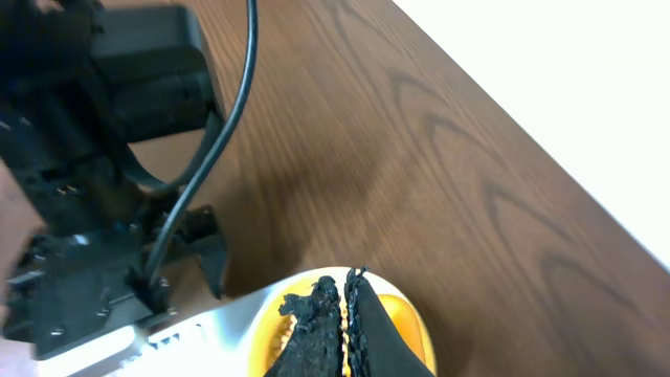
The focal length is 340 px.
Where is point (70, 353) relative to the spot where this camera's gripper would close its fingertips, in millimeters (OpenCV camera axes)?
(-123, 44, 64)

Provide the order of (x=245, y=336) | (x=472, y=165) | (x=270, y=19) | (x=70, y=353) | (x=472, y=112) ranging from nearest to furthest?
1. (x=70, y=353)
2. (x=245, y=336)
3. (x=472, y=165)
4. (x=472, y=112)
5. (x=270, y=19)

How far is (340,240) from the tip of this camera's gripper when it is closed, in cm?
24.9

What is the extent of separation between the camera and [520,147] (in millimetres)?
418

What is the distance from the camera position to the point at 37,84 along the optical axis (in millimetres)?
154

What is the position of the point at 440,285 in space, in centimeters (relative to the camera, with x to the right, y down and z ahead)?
(10.3, 9.4, 32.3)

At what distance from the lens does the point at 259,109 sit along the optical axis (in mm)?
429

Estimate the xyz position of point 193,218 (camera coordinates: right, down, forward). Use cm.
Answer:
(-10.6, 2.4, 25.9)

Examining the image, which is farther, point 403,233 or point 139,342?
point 403,233

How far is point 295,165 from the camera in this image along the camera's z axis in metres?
0.387

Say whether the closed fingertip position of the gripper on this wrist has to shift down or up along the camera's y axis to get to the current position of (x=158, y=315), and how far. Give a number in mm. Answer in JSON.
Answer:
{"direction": "down", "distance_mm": 34}

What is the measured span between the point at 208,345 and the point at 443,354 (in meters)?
0.196

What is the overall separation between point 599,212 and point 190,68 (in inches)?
16.95

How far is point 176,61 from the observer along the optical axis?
17.3 centimetres

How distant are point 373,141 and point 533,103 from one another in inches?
7.92

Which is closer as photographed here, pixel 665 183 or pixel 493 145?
pixel 665 183

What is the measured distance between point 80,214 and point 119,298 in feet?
0.203

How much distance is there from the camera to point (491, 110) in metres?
0.448

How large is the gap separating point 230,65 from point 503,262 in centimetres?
41.7

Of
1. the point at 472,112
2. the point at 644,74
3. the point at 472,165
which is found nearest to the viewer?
the point at 644,74

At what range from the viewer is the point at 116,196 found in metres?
0.208

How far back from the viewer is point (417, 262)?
334mm

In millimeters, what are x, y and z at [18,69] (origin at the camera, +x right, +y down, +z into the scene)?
(-140, -52, 151)

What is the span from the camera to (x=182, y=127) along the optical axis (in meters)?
0.200

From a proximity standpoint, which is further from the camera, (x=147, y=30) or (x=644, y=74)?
(x=644, y=74)

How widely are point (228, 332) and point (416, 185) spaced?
0.784 ft

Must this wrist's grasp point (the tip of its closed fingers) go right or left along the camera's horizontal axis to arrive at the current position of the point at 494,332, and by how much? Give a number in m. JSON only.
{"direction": "right", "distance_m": 0.146}
